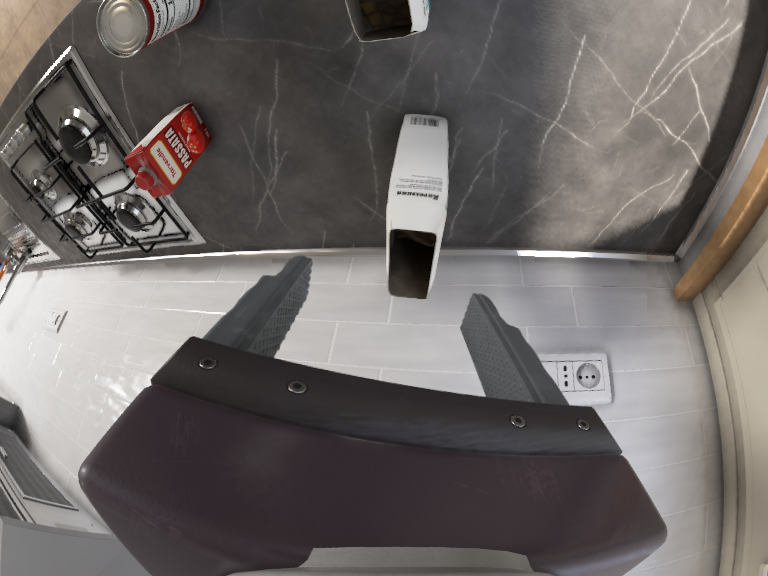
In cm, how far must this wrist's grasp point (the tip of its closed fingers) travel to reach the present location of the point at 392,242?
22.5

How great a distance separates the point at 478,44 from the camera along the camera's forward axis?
0.925 feet

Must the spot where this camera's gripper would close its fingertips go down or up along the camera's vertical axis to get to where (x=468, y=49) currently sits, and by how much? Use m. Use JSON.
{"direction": "up", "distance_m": 0.260}

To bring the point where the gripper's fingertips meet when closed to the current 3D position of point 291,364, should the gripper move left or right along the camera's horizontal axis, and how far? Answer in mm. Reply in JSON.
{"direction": "left", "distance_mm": 24}

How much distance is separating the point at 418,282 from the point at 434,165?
0.133 meters

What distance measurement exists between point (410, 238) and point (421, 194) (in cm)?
13.3

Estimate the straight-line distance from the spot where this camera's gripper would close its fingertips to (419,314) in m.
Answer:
0.344

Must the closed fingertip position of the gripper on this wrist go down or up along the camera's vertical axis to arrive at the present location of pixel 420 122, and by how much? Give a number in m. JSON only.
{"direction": "up", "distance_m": 0.197}

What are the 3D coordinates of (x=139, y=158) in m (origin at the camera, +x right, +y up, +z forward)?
(-0.299, 0.158, 0.313)

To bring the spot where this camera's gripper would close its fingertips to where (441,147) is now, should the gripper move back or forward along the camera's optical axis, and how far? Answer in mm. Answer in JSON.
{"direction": "forward", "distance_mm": 141}

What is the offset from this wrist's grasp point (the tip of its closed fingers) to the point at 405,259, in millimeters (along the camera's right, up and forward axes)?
(23, 38, 212)

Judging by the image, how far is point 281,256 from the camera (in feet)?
2.124

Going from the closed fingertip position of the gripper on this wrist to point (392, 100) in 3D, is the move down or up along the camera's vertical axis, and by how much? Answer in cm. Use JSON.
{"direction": "up", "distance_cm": 22.9}

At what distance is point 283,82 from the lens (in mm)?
348

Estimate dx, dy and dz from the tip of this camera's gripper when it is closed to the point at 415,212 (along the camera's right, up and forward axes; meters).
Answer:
(0.024, 0.068, 0.092)

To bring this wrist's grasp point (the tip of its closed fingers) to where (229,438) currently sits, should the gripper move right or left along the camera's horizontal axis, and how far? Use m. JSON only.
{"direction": "left", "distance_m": 0.029}

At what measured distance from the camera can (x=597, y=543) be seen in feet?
0.124

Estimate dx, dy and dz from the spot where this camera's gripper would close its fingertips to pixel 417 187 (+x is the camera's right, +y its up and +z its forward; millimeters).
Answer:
(27, 94, 105)

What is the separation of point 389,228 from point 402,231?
12.5 cm

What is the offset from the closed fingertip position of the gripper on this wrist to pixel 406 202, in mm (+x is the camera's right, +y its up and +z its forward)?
(16, 77, 95)
